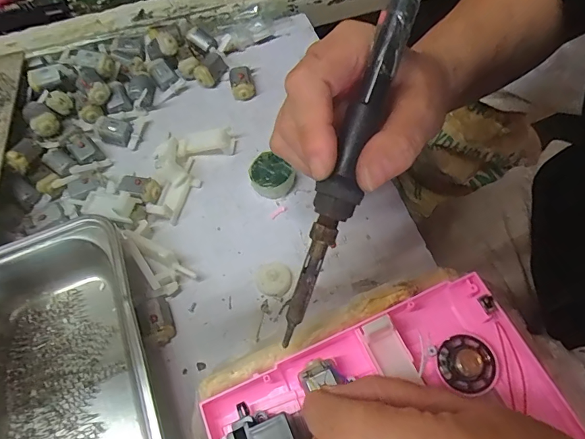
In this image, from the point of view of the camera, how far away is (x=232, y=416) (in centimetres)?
21.5

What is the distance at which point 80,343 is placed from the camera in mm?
258

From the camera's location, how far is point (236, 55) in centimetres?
38.6

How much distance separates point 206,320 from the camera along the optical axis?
271mm

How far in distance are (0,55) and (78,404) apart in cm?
32.2

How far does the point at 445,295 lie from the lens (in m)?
0.227

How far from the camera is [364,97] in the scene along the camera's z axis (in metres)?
0.191

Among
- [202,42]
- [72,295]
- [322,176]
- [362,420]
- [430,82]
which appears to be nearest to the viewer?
[362,420]

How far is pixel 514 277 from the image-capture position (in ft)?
1.062

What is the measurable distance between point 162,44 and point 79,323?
0.784ft

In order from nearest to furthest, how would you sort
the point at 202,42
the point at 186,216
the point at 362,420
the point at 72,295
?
1. the point at 362,420
2. the point at 72,295
3. the point at 186,216
4. the point at 202,42

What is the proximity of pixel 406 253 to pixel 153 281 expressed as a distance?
17.0 cm

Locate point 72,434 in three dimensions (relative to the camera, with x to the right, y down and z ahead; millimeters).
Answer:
(-125, 122, 234)

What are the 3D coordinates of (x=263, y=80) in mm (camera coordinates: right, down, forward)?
(-26, -126, 372)

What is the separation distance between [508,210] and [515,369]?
0.190 meters

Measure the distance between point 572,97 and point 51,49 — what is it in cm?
60.4

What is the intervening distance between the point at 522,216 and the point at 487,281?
7.2cm

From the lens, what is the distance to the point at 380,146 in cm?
18.2

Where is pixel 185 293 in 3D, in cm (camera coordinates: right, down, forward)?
(-7.2, 5.0, 27.9)

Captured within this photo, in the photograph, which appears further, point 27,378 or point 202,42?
point 202,42

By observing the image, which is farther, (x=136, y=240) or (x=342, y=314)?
(x=136, y=240)

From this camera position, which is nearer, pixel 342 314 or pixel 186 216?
pixel 342 314

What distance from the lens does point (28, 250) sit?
0.256 metres
